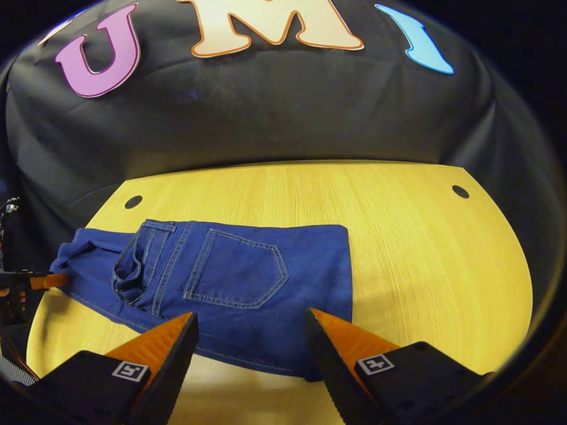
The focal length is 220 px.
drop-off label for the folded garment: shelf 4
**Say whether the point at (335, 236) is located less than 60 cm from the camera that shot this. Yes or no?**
yes

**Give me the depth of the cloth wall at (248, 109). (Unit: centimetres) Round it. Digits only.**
42

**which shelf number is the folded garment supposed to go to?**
Shelf 4

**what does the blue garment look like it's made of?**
It looks like it's made of denim.

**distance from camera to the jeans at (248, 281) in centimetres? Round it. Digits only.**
26

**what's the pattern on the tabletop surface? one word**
Woodgrain

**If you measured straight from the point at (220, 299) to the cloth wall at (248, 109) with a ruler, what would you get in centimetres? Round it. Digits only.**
43

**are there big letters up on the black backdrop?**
Yes, along the top

